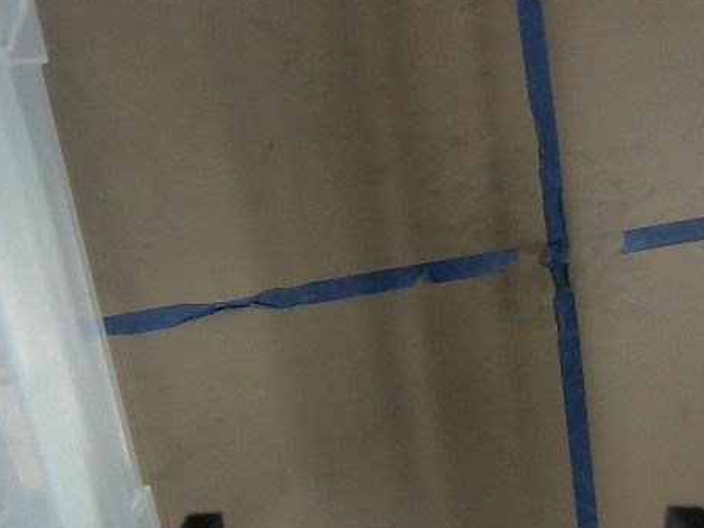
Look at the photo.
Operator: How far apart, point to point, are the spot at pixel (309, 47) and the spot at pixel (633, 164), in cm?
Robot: 14.6 cm
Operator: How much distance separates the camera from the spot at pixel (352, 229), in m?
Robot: About 0.313 m from the camera.
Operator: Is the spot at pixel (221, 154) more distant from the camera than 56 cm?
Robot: no
